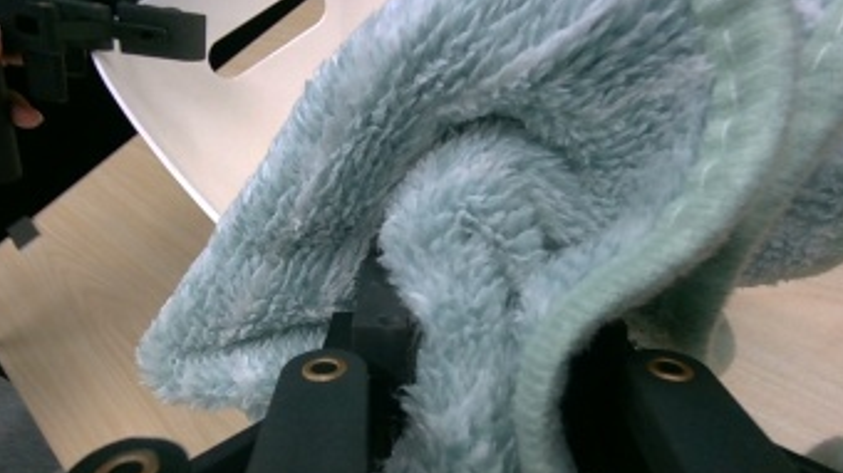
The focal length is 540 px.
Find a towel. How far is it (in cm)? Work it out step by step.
Position in the image: (536, 137)
Edges: (366, 22), (713, 318)
Apparent span = sqrt((713 - 366)^2 + (318 - 22)^2) = 456 px
Physical span ≈ 6.4 cm
Depth = focal length * physical span / apparent span = 540 * 6.4 / 456 = 7.6 cm
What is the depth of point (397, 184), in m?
0.080
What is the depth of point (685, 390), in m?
0.067
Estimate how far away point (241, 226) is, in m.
0.081
